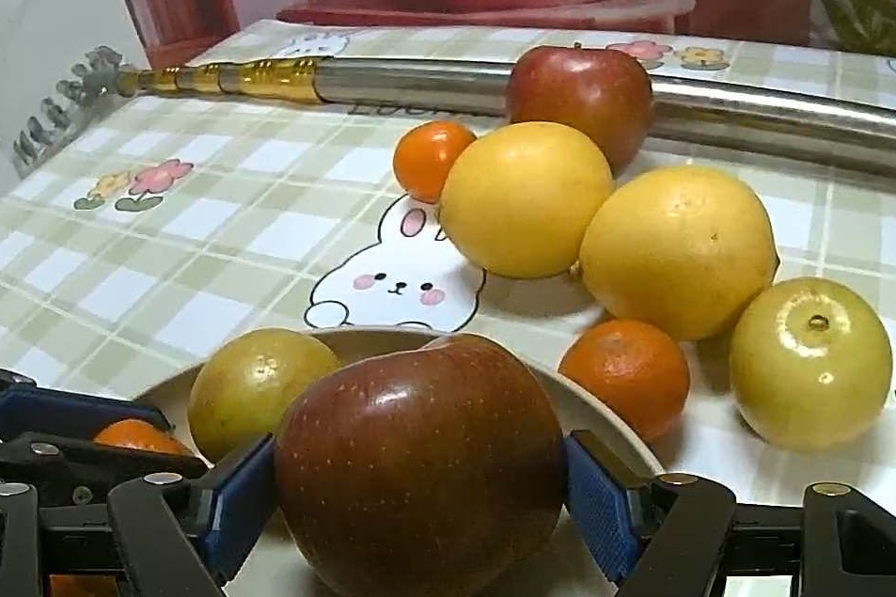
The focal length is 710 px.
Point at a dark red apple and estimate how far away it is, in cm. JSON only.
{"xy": [421, 470], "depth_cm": 11.8}
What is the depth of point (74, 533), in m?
0.084
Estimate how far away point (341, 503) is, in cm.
11.9
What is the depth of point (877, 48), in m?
0.514
